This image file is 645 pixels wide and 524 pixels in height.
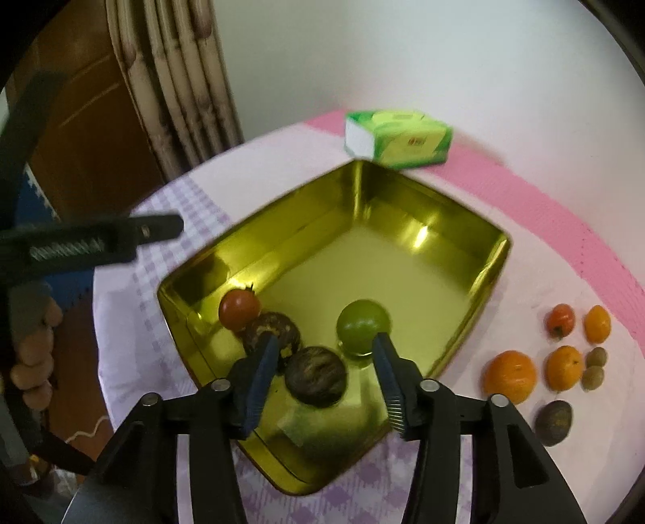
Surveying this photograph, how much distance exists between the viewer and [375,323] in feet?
0.479

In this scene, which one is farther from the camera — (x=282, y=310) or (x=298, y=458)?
(x=282, y=310)

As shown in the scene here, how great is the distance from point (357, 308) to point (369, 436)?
85mm

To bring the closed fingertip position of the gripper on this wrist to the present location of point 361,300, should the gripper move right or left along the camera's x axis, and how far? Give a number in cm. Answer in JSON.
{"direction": "right", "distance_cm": 2.3}

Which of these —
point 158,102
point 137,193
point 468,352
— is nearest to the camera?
point 468,352

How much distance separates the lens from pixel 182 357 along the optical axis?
0.404ft

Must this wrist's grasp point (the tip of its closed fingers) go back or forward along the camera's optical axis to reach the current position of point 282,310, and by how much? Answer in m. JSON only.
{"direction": "forward", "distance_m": 0.062}

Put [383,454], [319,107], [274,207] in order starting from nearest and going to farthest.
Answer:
1. [383,454]
2. [274,207]
3. [319,107]

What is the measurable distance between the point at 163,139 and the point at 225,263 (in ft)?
3.168

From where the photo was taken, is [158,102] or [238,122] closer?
[158,102]

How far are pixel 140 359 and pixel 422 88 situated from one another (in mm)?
573

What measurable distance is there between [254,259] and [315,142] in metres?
0.266

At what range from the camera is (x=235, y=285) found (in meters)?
0.209

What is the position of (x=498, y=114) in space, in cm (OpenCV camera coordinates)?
(28.2, -25.9, 26.6)

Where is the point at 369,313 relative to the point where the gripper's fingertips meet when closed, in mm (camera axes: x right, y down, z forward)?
(26, -12, 21)

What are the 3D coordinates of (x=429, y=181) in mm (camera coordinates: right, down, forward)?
(138, -122, 293)

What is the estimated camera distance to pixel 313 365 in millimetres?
138

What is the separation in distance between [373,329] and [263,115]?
92.3 cm

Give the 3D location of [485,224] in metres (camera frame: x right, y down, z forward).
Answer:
(0.135, -0.041, 0.174)

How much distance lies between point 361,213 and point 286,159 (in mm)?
175

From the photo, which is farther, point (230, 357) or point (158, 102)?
point (158, 102)

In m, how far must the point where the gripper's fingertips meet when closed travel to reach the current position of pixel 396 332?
0.068

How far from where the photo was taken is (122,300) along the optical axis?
0.209m

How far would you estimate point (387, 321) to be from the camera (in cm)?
14.9

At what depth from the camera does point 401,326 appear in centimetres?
17.6

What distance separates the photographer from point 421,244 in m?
0.221

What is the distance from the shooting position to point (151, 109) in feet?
2.081
